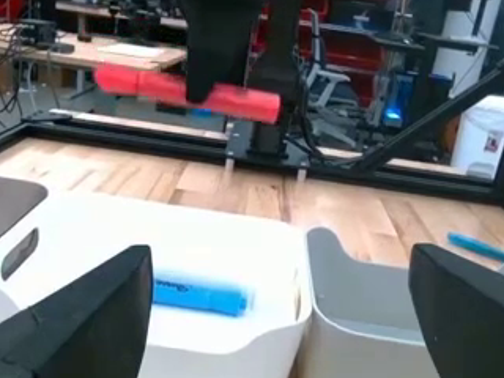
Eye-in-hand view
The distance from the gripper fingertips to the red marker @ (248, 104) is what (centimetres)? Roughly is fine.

23cm

